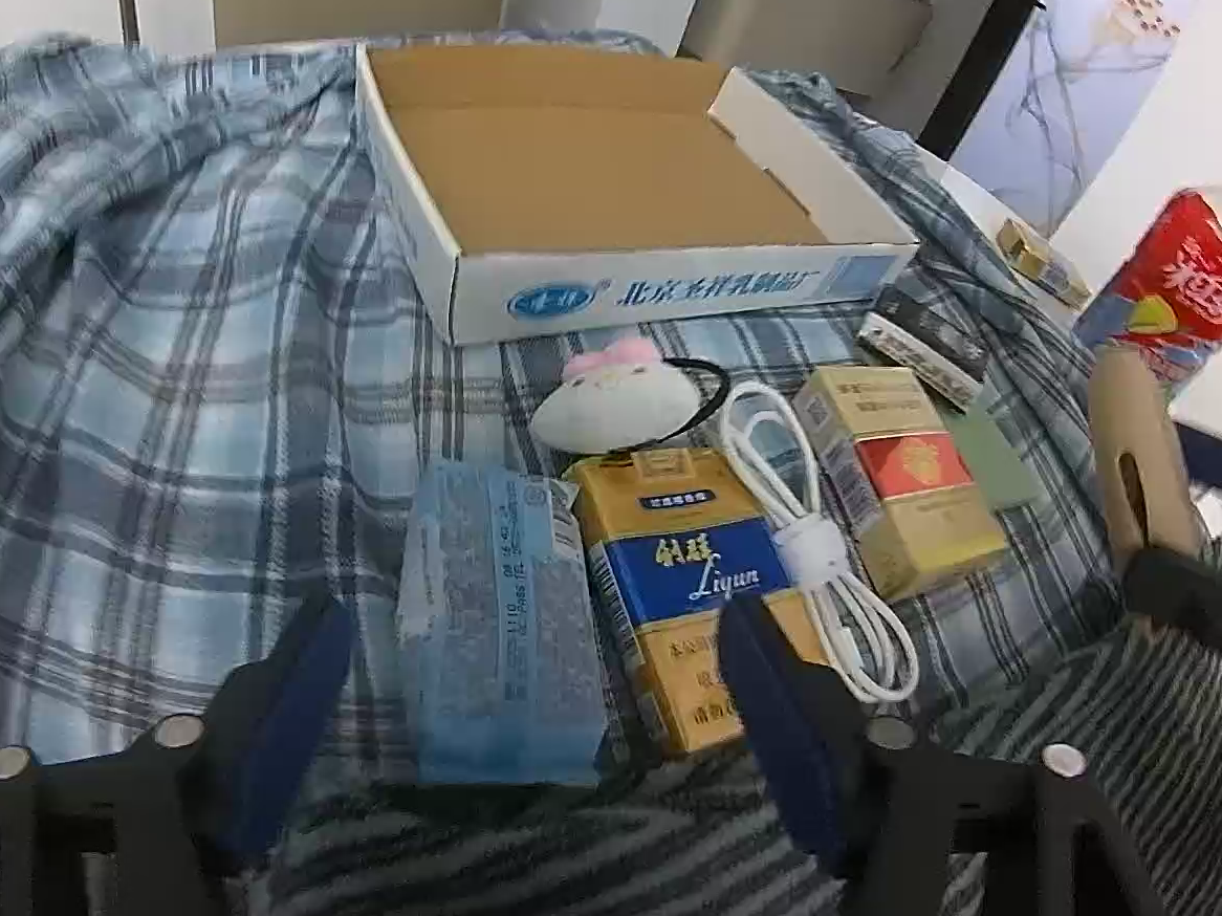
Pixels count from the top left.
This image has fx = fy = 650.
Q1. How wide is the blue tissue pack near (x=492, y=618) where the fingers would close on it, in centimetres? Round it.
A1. 4 cm

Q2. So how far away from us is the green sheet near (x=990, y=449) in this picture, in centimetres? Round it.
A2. 24 cm

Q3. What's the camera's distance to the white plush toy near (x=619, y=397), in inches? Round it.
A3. 7 in

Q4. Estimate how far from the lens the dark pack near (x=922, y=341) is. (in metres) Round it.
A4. 0.25 m

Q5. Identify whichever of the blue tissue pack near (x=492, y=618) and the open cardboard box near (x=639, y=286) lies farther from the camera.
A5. the open cardboard box

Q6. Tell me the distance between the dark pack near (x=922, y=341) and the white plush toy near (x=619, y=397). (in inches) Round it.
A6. 7 in

